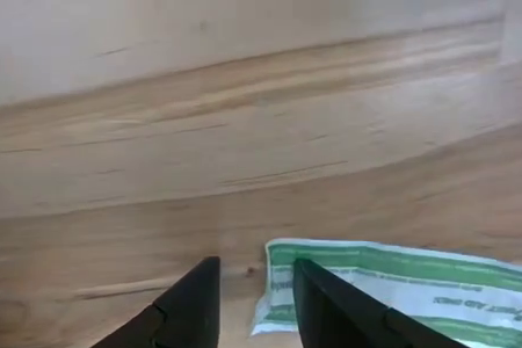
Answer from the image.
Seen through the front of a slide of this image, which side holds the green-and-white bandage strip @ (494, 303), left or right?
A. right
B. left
A
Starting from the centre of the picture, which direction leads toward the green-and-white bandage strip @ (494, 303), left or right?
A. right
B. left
A
